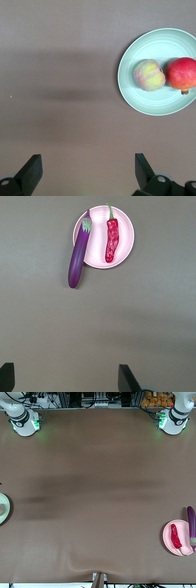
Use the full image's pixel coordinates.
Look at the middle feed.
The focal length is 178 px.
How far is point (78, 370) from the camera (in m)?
0.667
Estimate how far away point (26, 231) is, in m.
0.609
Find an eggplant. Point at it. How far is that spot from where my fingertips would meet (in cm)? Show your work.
Where the fingertips would meet: at (66, 374), depth ~ 16.4 cm
Eggplant: at (79, 257), depth ~ 54.9 cm
Forward = object depth - fingertip depth = 54.9 - 16.4 = 38.5 cm
Right of the fingertips ~ 1.5 cm
Down from the fingertips ~ -21.8 cm
Straight-line distance = sqrt(forward**2 + right**2 + down**2) = sqrt(38.5**2 + 1.5**2 + (-21.8)**2) = 44.3 cm
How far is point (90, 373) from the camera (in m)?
0.665
